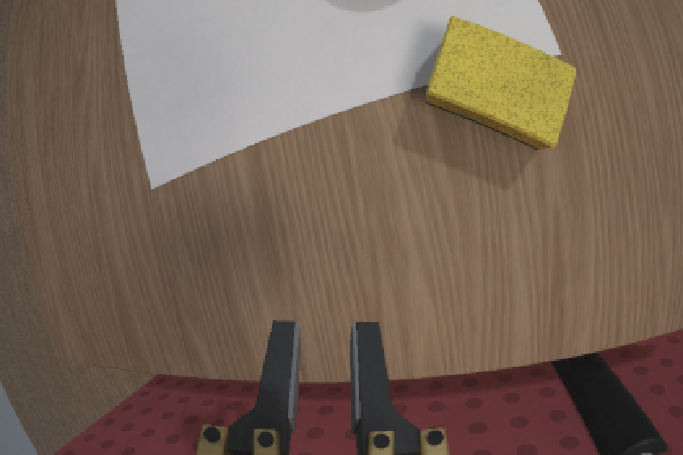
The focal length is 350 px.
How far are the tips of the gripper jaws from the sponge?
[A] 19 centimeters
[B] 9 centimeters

A

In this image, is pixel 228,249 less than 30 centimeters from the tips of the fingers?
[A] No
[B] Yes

B

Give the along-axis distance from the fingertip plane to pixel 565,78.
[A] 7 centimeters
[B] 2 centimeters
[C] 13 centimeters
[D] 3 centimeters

C

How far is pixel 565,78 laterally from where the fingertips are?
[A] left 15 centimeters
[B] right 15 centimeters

B

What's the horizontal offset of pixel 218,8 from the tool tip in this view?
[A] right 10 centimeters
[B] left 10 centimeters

B

